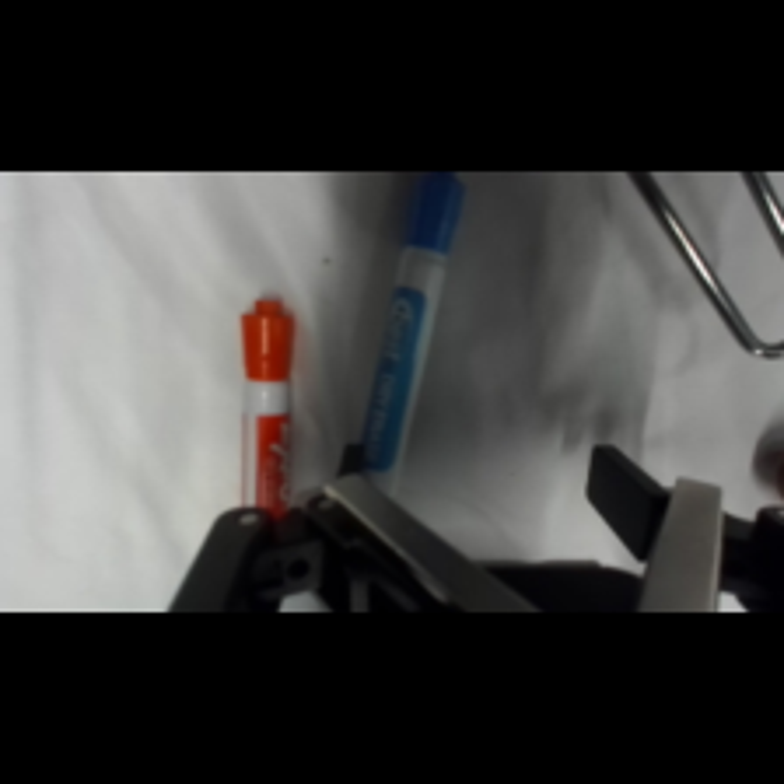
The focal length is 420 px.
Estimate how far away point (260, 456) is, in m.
0.160
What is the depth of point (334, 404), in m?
0.168
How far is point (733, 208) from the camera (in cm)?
16.2
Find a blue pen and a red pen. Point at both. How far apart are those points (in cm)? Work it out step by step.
Blue pen: pixel (439, 197), depth ≈ 14.4 cm
Red pen: pixel (267, 334), depth ≈ 15.0 cm
Gap across the image ≈ 7.6 cm
Depth gap = 15.0 - 14.4 = 0.6 cm
Total distance = √(gap across the image² + depth gap²) = √(7.6² + 0.6²) = 7.6 cm
